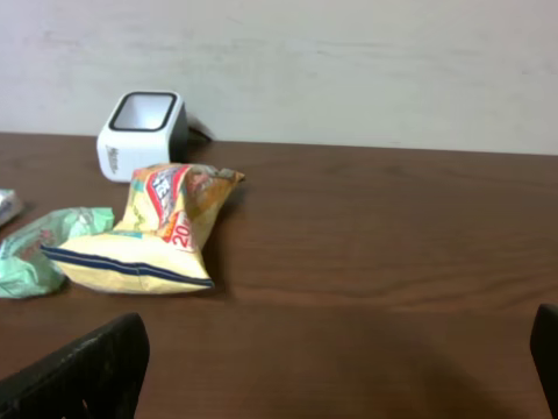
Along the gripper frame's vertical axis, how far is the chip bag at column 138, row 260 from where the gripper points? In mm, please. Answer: Shift 83 mm down.
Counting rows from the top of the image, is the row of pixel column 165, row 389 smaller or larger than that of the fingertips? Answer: The row number is larger for pixel column 165, row 389.
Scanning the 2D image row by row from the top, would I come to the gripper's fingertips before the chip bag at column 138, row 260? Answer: No.
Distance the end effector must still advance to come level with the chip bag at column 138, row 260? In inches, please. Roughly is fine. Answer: 7 in along the approach axis.
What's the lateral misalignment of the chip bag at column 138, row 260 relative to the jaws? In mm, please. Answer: About 148 mm to the left, I think.
